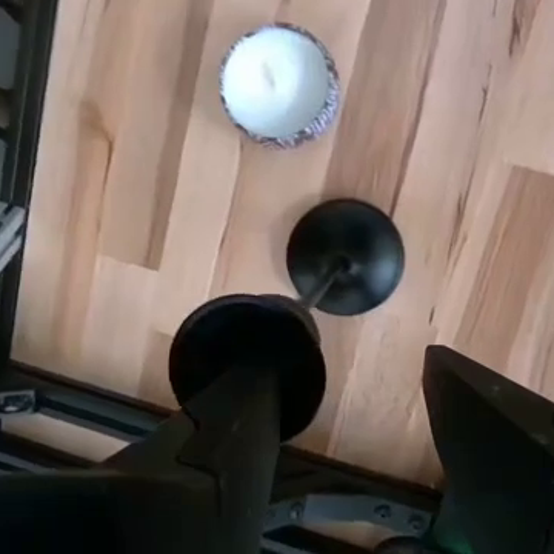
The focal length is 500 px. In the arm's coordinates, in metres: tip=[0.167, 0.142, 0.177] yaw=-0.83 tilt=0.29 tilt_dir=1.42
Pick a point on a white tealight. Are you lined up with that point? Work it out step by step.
White tealight: pixel (280, 82)
Going straight down, the gripper lands at: (392, 267)
Offset right in the image ≈ -0.059 m
Offset up in the image ≈ 0.099 m
Image right, in the arm's axes = (cos(yaw), sin(yaw)) = (cos(-0.83), sin(-0.83)) = (0.675, -0.738)
Image up, in the arm's axes = (-sin(yaw), cos(yaw)) = (0.738, 0.675)
Move = offset right × image right + offset up × image up = -0.059 × (0.675, -0.738) + 0.099 × (0.738, 0.675) = (0.033, 0.110) m
Goal = tip + move = (0.167, 0.142) + (0.033, 0.110) = (0.200, 0.252) m
Distance to move = √(0.033² + 0.110²) = 0.115 m
Lined up (within 0.02 m)? 0.115 ≥ 0.02, so no
